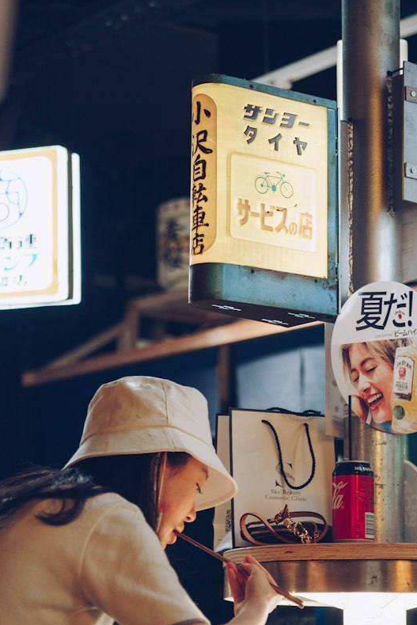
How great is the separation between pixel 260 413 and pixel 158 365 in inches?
143

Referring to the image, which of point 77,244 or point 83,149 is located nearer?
point 77,244

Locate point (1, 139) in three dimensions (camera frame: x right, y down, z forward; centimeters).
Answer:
(-130, -109, 820)

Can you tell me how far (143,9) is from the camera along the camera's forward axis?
655cm

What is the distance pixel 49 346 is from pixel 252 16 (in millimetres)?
2762

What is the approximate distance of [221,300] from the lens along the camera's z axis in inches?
141

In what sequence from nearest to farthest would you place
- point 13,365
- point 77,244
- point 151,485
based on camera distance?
point 151,485, point 77,244, point 13,365

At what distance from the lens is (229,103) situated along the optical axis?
3721mm

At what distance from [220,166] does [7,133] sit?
4.77 m

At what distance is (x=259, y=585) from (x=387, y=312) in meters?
1.07

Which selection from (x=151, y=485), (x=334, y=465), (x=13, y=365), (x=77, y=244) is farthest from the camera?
(x=13, y=365)

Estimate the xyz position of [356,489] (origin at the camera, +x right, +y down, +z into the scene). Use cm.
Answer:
(37, 44, 318)

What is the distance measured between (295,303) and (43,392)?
4.80m

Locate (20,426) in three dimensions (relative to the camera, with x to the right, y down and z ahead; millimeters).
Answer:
(-1192, 729, 8168)

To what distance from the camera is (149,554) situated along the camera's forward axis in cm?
233

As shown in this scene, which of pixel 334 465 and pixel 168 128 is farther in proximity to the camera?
pixel 168 128

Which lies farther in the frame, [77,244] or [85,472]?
[77,244]

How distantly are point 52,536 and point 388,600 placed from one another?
1.11 metres

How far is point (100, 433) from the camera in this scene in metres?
2.72

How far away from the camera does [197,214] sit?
12.1 feet

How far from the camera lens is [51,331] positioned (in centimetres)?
904

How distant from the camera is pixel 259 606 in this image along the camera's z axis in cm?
252

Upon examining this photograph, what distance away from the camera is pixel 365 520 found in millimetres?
3178
